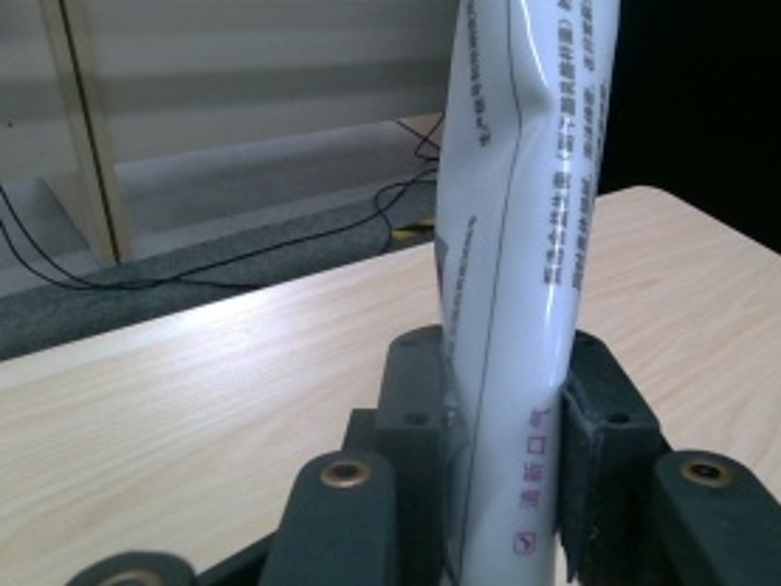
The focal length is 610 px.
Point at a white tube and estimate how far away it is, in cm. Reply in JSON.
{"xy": [531, 63], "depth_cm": 8.5}
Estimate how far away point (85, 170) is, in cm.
124.5
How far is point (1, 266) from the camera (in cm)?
134.0
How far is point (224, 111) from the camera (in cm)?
136.7
